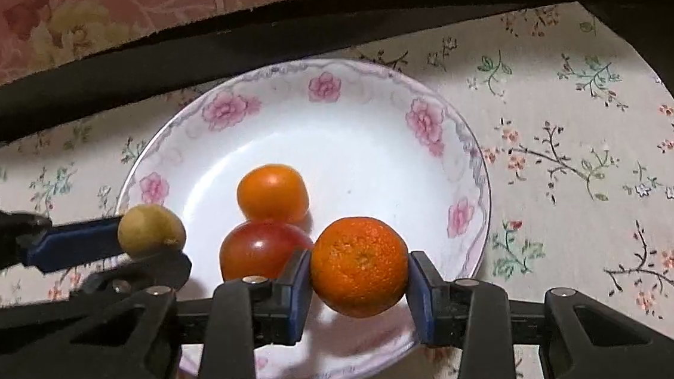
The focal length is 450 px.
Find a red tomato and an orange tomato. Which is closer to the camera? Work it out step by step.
Red tomato: at (262, 247), depth ~ 16.9 cm
Orange tomato: at (272, 194), depth ~ 20.0 cm
Depths: 16.9 < 20.0
Closer: red tomato
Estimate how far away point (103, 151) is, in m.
0.28
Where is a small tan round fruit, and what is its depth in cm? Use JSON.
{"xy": [151, 230], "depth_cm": 16.3}
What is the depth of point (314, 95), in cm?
25.6
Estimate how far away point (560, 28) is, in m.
0.26
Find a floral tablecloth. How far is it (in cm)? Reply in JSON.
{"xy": [590, 161], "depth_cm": 22.5}
